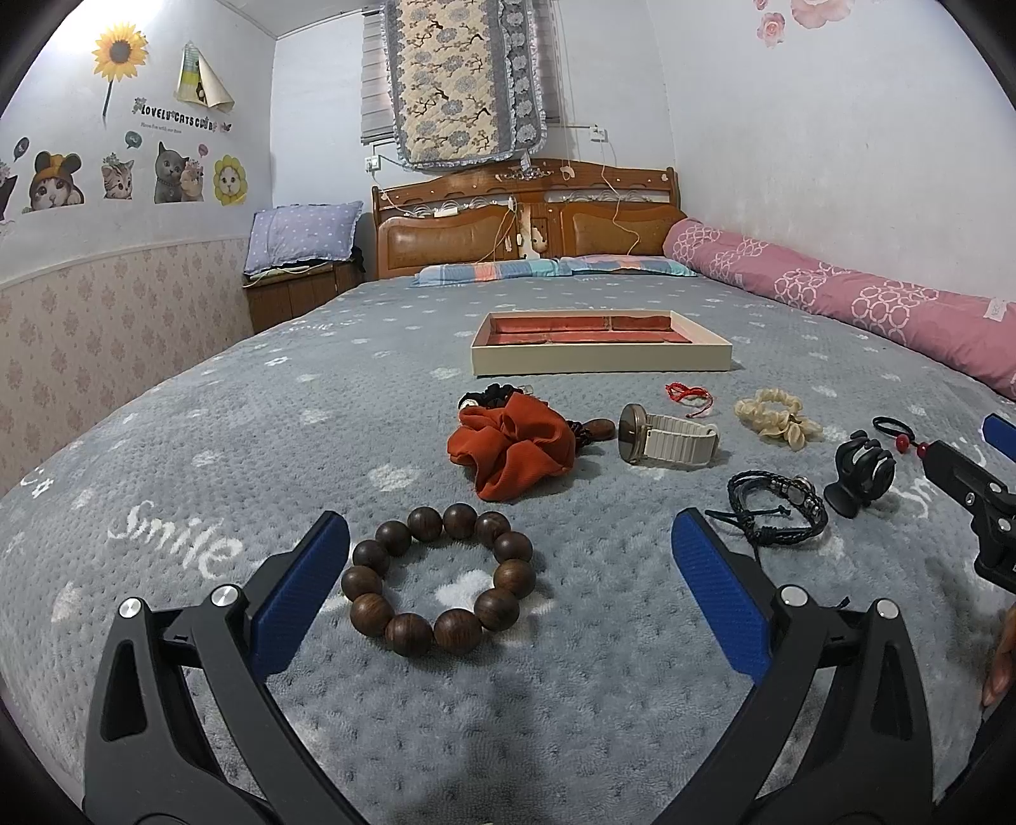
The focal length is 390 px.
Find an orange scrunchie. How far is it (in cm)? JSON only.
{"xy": [516, 445], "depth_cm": 25.3}
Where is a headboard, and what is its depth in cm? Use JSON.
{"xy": [499, 210], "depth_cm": 196.4}
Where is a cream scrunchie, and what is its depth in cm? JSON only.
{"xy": [770, 422], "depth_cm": 28.1}
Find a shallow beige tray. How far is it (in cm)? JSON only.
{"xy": [707, 353], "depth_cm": 43.8}
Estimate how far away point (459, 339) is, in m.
0.657
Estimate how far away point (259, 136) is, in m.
1.650
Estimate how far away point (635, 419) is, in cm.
27.0
